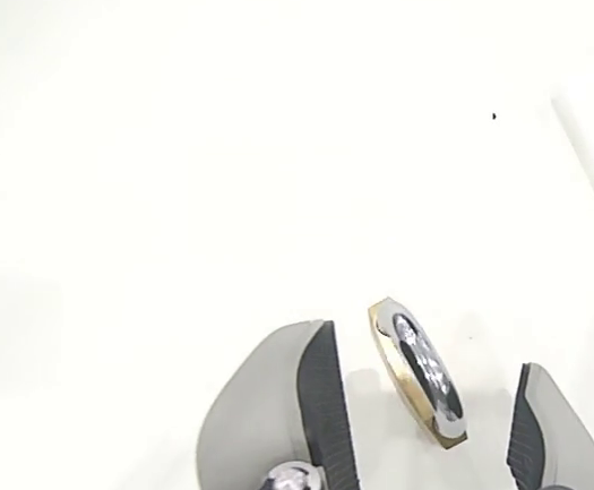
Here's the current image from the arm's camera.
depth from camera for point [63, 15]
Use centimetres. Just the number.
22.9
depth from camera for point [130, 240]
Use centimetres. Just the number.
20.2
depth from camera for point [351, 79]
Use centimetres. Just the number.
20.5
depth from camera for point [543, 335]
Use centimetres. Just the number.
16.9
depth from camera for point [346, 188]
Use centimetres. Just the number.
19.5
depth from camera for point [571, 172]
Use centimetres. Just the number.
18.3
